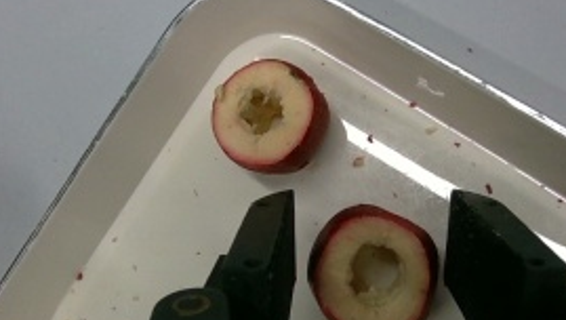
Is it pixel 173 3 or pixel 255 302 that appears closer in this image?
pixel 255 302

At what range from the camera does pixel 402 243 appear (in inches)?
3.73

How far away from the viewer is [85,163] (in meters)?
0.136

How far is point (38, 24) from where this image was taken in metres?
0.181

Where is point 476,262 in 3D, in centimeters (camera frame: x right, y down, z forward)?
(3.5, 1.8, 7.8)

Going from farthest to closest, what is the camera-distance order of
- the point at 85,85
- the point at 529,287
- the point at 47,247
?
the point at 85,85 → the point at 47,247 → the point at 529,287

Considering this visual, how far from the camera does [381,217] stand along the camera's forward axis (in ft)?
0.318

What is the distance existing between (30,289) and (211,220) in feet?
0.196

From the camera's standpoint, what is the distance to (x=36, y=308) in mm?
147

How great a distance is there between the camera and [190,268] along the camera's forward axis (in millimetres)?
134

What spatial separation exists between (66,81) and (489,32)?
14.0 cm

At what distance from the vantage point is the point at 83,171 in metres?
0.137

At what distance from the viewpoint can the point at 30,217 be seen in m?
0.165

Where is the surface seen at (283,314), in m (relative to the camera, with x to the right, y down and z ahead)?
(0.000, 0.030, 0.088)

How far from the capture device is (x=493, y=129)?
4.12 inches

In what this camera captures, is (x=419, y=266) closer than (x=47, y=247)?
Yes

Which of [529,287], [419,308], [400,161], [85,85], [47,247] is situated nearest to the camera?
[529,287]

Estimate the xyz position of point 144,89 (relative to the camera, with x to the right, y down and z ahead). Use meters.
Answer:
(-0.039, -0.020, 0.136)

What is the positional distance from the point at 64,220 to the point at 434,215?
0.347 feet

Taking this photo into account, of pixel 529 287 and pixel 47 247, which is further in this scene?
pixel 47 247

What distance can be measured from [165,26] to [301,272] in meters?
0.094

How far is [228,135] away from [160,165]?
0.038 meters

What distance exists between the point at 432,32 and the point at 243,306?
0.303 ft
